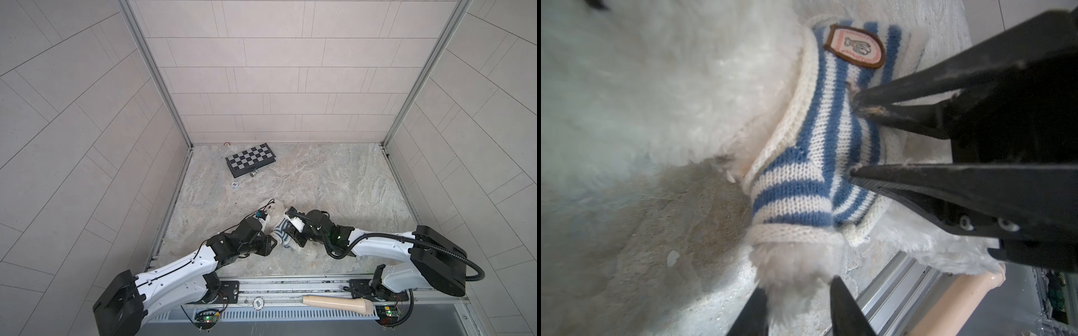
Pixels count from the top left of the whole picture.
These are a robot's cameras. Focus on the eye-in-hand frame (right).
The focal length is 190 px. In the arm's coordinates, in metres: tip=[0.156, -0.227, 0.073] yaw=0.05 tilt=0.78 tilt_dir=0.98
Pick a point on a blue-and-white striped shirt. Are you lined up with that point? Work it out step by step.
Blue-and-white striped shirt: pixel (820, 145)
Where the gripper would land, going straight down: (798, 287)
Offset right in the picture ≈ 0.005 m
Offset up in the picture ≈ 0.066 m
Picture right, in the arm's axes = (cos(yaw), sin(yaw)) = (cos(0.05), sin(0.05)) = (0.999, 0.050)
Picture up, in the arm's axes = (-sin(yaw), cos(yaw)) = (-0.050, 0.999)
Move = offset right * picture right + offset up * picture up = 0.005 * (0.999, 0.050) + 0.066 * (-0.050, 0.999) = (0.002, 0.066) m
Target = tip + move = (0.156, -0.227) + (0.002, 0.066) = (0.158, -0.161) m
Distance to move = sqrt(0.002^2 + 0.066^2) = 0.066 m
Lined up (within 0.02 m)? 0.066 >= 0.02, so no
